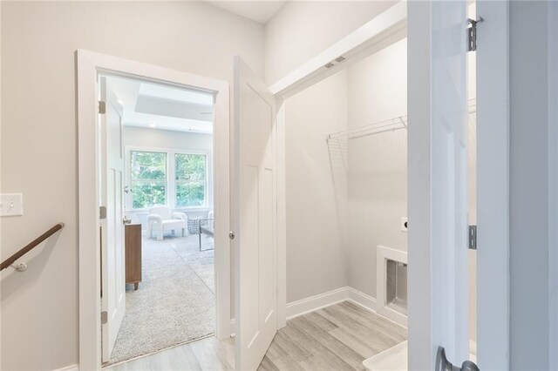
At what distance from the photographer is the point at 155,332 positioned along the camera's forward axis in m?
2.17

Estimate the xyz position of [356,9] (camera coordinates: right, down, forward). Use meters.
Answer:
(0.43, -0.98, 1.41)

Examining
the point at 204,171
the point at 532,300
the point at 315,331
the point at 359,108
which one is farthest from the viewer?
the point at 204,171

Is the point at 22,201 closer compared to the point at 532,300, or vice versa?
the point at 532,300

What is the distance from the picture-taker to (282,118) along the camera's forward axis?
219 centimetres

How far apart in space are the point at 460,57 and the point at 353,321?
7.50 ft

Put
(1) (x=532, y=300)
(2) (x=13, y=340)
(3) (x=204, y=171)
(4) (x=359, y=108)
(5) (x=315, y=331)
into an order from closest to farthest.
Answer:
(1) (x=532, y=300) → (2) (x=13, y=340) → (5) (x=315, y=331) → (4) (x=359, y=108) → (3) (x=204, y=171)

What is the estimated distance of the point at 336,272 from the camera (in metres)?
2.65

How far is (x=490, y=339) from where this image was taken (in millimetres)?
714

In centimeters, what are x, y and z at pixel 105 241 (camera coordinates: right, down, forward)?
(-124, 40, 180)

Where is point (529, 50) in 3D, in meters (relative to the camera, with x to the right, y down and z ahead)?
(0.69, -0.37, 0.70)

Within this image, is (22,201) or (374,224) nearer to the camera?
(22,201)

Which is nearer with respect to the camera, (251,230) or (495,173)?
(495,173)

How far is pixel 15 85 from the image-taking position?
1.47 m

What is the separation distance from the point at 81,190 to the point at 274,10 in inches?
78.5

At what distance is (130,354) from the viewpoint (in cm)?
189

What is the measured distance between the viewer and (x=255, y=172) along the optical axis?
1710mm

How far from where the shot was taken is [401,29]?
1208 millimetres

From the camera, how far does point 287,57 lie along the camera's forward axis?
2.02 metres

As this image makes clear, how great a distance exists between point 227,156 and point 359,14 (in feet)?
4.32

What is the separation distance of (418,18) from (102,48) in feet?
6.49

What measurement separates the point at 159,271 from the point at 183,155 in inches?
159

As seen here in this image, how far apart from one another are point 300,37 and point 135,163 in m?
6.03
